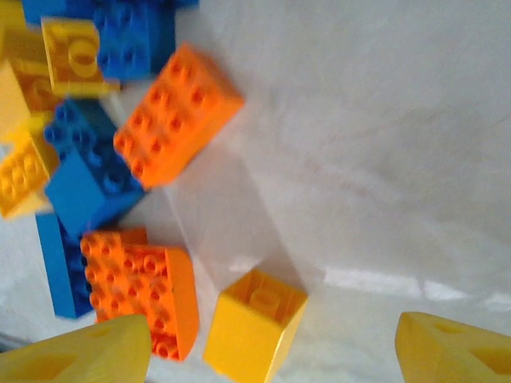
Prompt: Under 30 cm from my fingertips to the flat orange brick at (143, 293)? Return a boolean.
Response: True

Prompt: Report the depth value at the small yellow brick at (252, 329).
Response: The small yellow brick at (252, 329) sits about 13.8 cm away.

Prompt: Measure the sideways offset of the small yellow brick at (252, 329) from the jaws.
Response: Close to 0.8 cm left.

